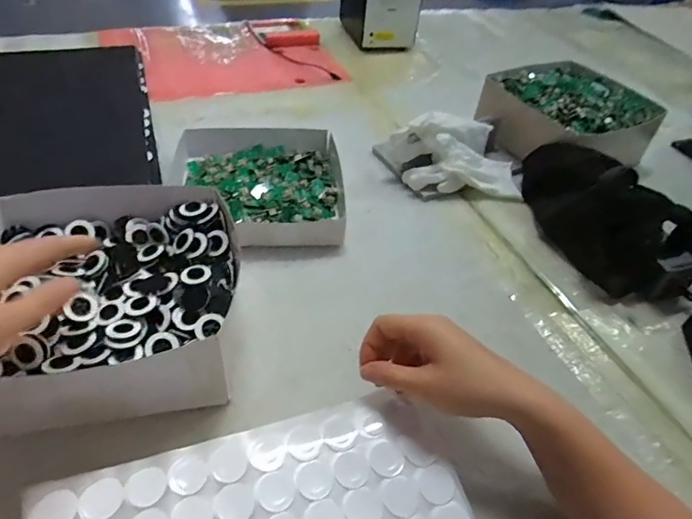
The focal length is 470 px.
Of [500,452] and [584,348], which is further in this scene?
[584,348]

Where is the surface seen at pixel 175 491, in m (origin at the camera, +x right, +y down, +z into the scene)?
(-0.122, 0.166, 0.336)

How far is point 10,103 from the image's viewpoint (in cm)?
68.7

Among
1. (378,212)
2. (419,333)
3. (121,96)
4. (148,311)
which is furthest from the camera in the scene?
(121,96)

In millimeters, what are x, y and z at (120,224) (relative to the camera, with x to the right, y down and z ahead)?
(-232, -36, 485)

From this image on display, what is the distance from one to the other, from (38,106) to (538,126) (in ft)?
2.414

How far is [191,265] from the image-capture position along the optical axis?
45.1cm

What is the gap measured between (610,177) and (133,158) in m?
0.621

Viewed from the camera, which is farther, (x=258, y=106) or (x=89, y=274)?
(x=258, y=106)

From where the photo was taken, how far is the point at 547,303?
0.538m

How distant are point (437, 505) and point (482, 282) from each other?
0.283 metres

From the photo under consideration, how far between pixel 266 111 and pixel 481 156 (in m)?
0.361

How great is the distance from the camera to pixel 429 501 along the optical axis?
34.7cm

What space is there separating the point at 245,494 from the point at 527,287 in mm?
385

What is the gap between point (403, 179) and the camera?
25.99 inches

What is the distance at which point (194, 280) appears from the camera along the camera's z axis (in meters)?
0.438

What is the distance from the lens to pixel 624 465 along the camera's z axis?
0.329 meters

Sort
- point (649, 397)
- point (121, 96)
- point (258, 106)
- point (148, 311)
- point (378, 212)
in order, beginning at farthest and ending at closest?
point (258, 106)
point (121, 96)
point (378, 212)
point (649, 397)
point (148, 311)

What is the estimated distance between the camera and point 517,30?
128.7 centimetres

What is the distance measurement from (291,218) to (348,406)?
0.261m

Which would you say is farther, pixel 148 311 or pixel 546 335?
pixel 546 335

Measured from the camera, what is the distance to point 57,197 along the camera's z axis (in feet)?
1.533

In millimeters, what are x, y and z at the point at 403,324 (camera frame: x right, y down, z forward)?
(46, 52, 375)
